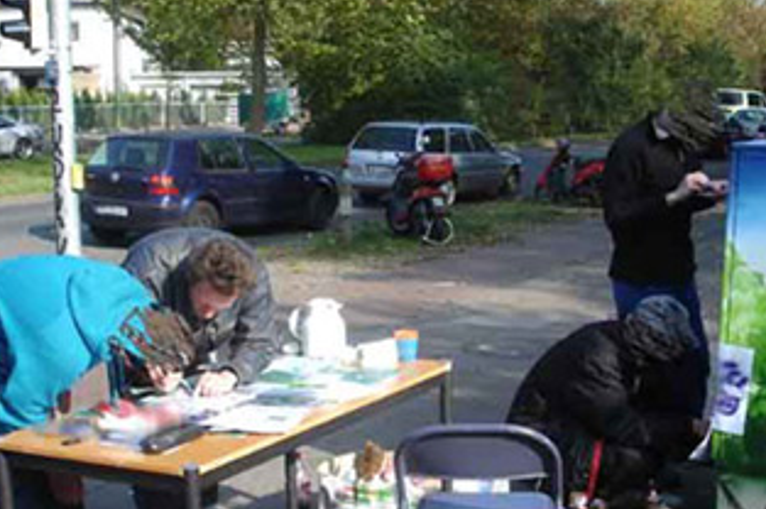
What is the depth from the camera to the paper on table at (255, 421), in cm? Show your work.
Edges: (201, 422), (300, 424)
Actual span across the view ≈ 35.4 cm
Apparent span = √((300 - 201)² + (424 - 422)²) = 99 px
Focal length ≈ 1150 px
Distance = focal length · actual span / apparent span = 1150 · 35.4 / 99 = 411.2 cm
